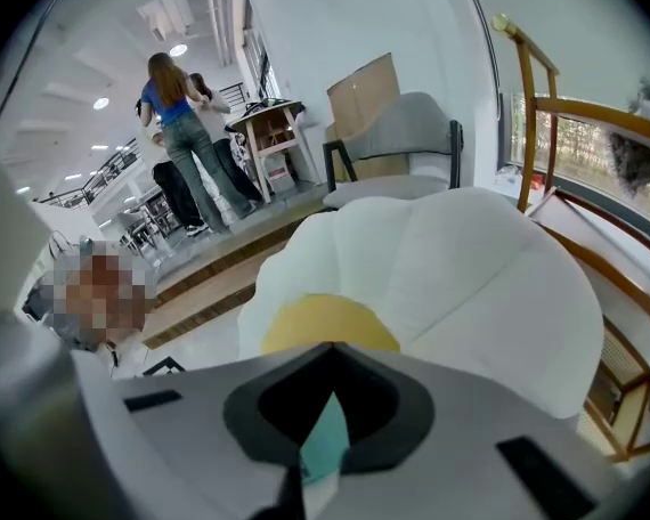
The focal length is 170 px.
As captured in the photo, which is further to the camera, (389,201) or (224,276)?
(224,276)

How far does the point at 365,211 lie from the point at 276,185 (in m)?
1.751

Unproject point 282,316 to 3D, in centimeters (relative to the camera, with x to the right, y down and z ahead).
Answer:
(-13.7, 18.0, 52.6)

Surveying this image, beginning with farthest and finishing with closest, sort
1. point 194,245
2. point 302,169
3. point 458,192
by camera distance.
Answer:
point 302,169, point 194,245, point 458,192

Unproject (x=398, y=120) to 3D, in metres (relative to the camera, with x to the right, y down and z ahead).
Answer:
(0.318, -0.615, 0.589)

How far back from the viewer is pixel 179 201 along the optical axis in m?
1.395

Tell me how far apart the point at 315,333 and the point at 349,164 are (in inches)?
28.19

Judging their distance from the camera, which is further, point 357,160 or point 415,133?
point 357,160

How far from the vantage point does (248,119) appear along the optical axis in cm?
106.0

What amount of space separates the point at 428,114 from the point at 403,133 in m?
0.145

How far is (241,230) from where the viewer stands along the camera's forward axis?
1.421m

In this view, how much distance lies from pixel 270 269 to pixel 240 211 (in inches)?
40.23

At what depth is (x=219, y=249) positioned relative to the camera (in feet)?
4.191

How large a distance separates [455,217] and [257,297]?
66.4 centimetres

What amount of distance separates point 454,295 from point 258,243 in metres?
1.191

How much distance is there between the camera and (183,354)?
2.549 feet

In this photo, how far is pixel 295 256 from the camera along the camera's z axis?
59.7 cm

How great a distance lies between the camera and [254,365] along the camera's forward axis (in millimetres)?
65

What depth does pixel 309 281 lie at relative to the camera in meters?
0.561

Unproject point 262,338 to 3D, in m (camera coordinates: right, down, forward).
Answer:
(-0.193, 0.241, 0.490)

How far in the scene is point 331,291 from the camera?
553 mm

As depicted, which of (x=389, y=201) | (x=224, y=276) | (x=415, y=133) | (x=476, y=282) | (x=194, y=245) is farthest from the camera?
(x=194, y=245)

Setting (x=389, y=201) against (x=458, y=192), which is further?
(x=389, y=201)
